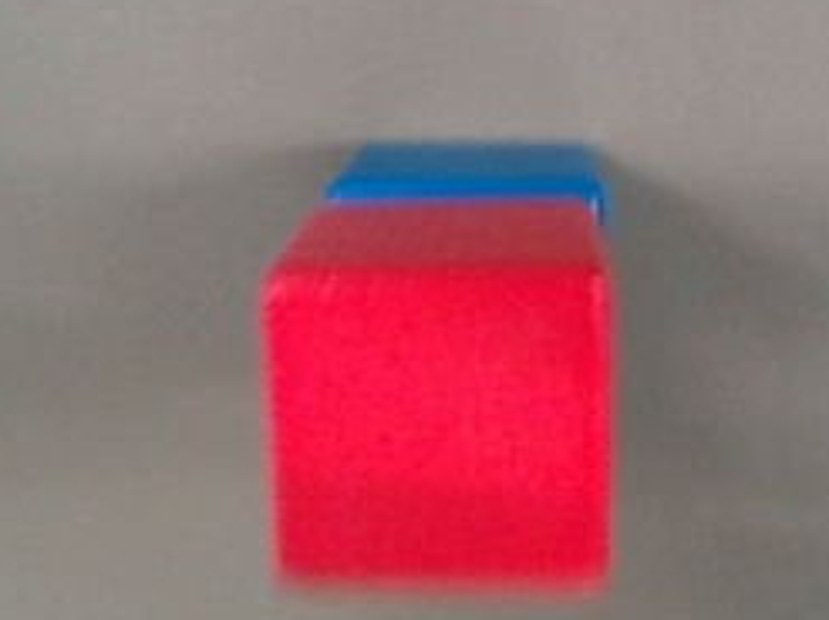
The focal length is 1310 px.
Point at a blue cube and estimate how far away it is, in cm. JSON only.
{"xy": [466, 176], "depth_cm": 25.2}
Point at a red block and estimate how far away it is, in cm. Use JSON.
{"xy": [436, 412], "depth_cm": 18.5}
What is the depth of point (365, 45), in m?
0.28
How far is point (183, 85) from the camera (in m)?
0.28
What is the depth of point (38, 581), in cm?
30.4
